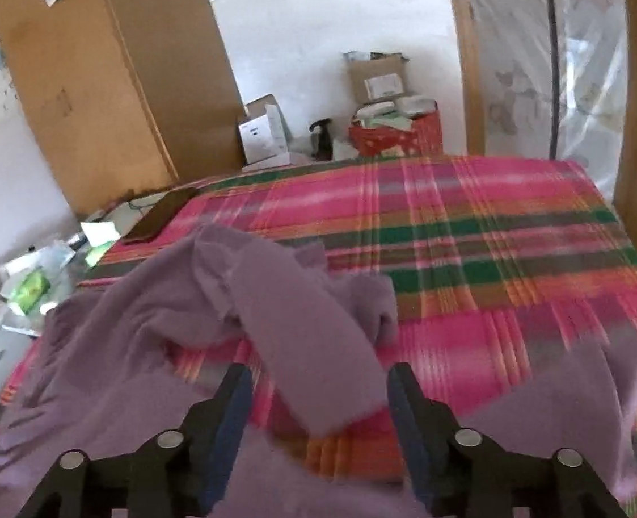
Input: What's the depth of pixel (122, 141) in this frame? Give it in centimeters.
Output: 107.4 cm.
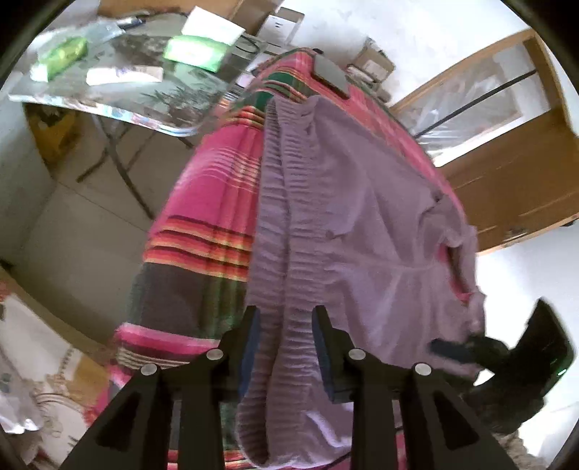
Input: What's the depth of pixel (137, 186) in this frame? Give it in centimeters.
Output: 70.3 cm.
